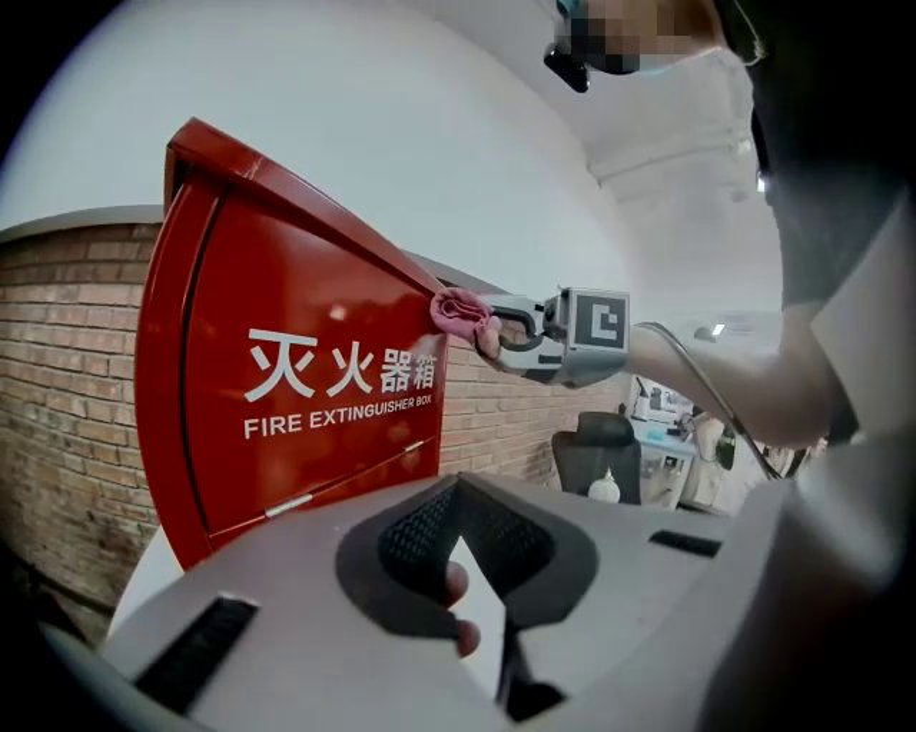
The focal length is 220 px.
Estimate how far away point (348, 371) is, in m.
0.17
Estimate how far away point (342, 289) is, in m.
0.15
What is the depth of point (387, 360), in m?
0.21
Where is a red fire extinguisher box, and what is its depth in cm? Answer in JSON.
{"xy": [291, 349], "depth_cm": 12.0}
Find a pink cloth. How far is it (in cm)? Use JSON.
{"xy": [460, 313], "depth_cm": 24.4}
